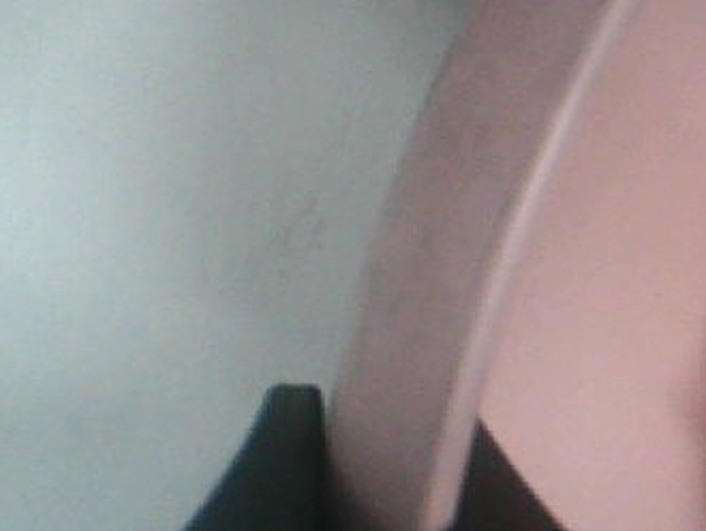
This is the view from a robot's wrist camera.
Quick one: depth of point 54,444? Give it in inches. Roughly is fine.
8

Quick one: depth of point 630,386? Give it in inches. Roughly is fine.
6

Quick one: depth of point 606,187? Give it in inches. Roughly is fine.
5

